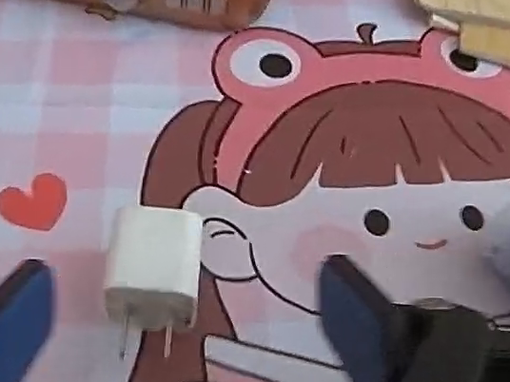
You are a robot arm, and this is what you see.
- Want the white charger plug farther from the image centre? Push it from which side, right or left?
- right
- If the camera wanted to lean toward the white charger plug, which way would it lean, right or left?
- left
